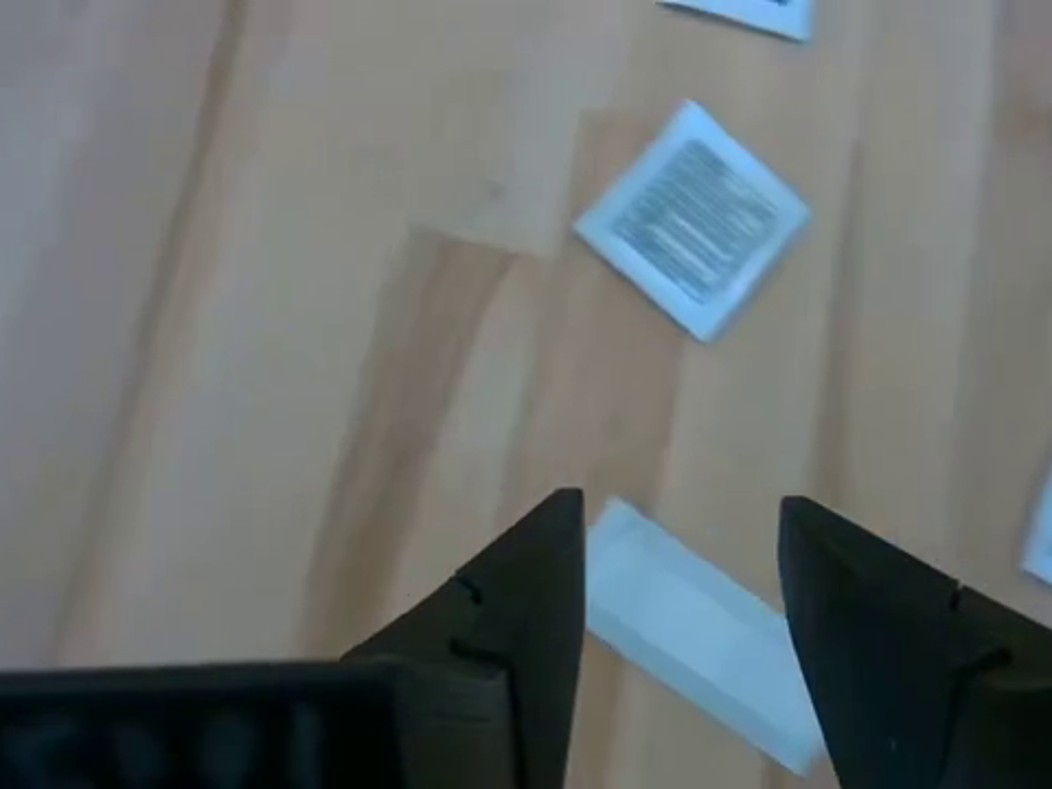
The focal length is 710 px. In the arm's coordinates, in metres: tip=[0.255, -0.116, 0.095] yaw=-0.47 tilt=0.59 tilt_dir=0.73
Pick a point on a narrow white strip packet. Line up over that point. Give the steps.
Narrow white strip packet: at (691, 638)
Where the gripper would land: (586, 532)
Gap right in the image ≈ 0.030 m
Gap up in the image ≈ -0.030 m
Image right, in the arm's axes = (cos(yaw), sin(yaw)) = (cos(-0.47), sin(-0.47)) = (0.892, -0.453)
Image up, in the arm's axes = (-sin(yaw), cos(yaw)) = (0.453, 0.892)
Move = gap right × image right + gap up × image up = 0.030 × (0.892, -0.453) + (-0.030) × (0.453, 0.892) = (0.013, -0.040) m
New position = tip + move = (0.255, -0.116) + (0.013, -0.040) = (0.268, -0.156) m
Distance to move = √(0.013² + (-0.040)²) = 0.042 m
Lined up before the move (within 0.02 m)? 0.042 ≥ 0.02, so no
